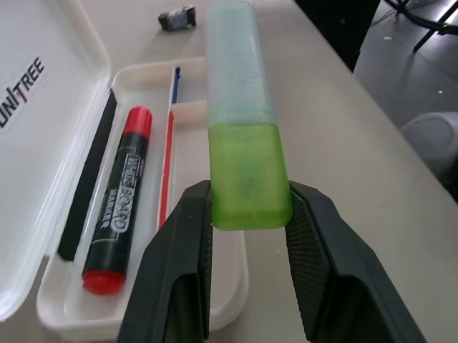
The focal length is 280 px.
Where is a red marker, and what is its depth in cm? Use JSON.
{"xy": [107, 261], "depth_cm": 13.8}
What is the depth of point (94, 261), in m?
0.137
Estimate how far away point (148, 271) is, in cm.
6.1
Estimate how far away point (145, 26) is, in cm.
34.7
